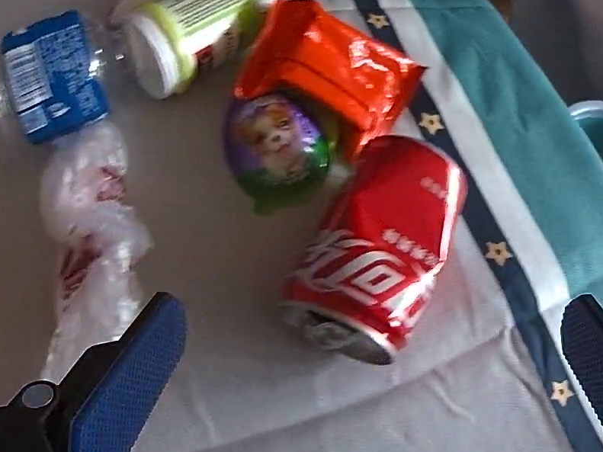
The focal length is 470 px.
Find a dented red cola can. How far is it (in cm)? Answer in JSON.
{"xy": [380, 248], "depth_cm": 18.5}
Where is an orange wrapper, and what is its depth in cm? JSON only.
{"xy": [330, 65], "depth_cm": 24.3}
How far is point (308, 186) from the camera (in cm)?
23.9
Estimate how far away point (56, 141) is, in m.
0.22
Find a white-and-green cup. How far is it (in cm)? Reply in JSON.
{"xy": [198, 27], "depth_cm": 22.6}
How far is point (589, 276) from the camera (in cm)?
26.8
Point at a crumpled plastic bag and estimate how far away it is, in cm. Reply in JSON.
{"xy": [94, 226], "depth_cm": 17.3}
